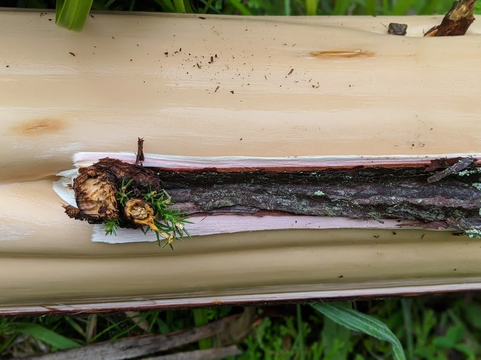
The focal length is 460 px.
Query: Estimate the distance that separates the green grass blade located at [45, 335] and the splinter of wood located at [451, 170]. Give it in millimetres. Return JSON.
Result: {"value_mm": 315}
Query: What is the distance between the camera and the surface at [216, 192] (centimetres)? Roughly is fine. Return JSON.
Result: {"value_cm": 26}
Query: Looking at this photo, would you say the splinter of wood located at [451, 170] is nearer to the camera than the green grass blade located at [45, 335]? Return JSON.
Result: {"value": true}
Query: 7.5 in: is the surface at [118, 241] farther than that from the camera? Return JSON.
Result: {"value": true}
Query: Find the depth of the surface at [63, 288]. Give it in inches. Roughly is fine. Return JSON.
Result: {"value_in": 11}
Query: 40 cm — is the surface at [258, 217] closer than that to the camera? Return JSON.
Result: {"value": true}
